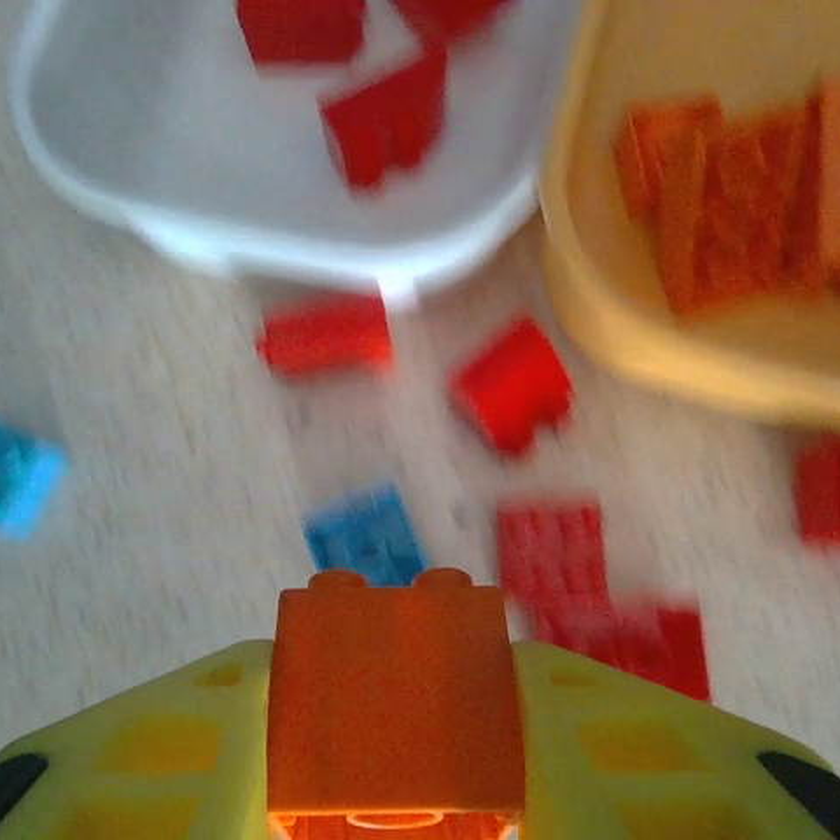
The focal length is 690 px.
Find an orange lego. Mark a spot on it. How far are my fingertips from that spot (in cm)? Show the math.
Where the fingertips would meet: at (397, 681), depth: about 9.3 cm
Orange lego: at (394, 716), depth: about 7.7 cm
Ahead = object depth - fingertip depth = 7.7 - 9.3 = -1.6 cm
Right of the fingertips: about -0.1 cm
Down from the fingertips: about -0.2 cm
Distance = sqrt(ahead^2 + right^2 + down^2) = sqrt((-1.6)^2 + (-0.1)^2 + (-0.2)^2) = 1.6 cm
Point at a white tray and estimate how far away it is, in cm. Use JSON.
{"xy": [146, 112], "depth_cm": 25.8}
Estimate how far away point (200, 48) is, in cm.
26.9
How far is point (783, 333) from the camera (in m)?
0.232
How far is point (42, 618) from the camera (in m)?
0.232
